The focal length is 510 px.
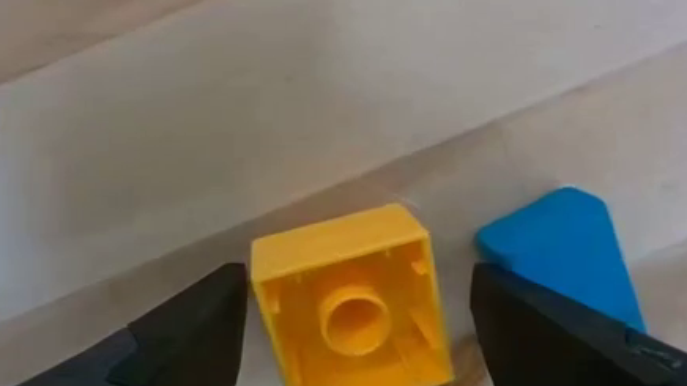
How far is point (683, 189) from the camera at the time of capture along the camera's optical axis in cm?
12.3

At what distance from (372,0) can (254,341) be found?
78 mm

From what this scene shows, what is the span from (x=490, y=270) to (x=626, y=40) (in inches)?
2.26

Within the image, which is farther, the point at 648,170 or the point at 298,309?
the point at 648,170

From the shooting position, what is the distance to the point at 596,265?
0.108m

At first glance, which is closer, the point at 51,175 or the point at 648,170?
the point at 51,175

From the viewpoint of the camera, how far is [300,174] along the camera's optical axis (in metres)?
0.107

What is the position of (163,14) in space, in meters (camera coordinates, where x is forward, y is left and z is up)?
(0.094, 0.034, 0.033)

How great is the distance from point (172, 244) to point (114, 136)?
0.083ft

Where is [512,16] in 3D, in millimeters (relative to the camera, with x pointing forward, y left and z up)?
(105, -34, 36)

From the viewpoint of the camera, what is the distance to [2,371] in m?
0.107

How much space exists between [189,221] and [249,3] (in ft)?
0.149

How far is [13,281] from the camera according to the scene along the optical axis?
103 mm

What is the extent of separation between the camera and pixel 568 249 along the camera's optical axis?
0.106m

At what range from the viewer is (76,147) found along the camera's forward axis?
3.84 inches

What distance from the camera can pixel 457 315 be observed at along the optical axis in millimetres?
122

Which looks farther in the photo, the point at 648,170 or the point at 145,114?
the point at 648,170

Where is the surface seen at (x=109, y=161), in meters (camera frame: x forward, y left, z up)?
(0.099, 0.047, 0.006)

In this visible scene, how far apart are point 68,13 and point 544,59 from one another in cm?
9.5

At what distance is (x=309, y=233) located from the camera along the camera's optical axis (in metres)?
0.103

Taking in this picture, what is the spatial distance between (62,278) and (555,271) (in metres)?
0.103
